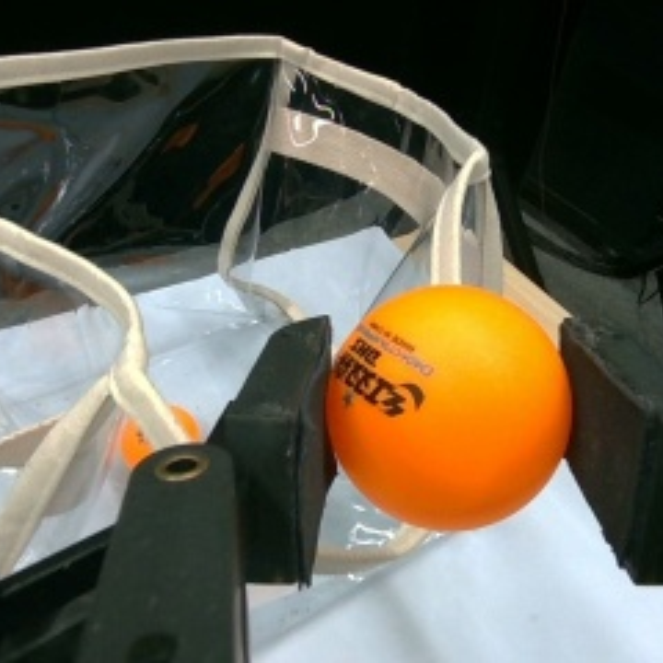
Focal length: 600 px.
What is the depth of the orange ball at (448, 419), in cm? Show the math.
Real size ≈ 3.8 cm
Edge pixels: (448, 285), (448, 529)
Apparent size = 529 - 285 = 244 px
Distance = focal length × real size / apparent size = 600 × 3.8 / 244 = 9.3 cm
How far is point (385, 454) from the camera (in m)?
0.09
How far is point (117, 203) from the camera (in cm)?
31.0
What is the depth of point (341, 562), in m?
0.14
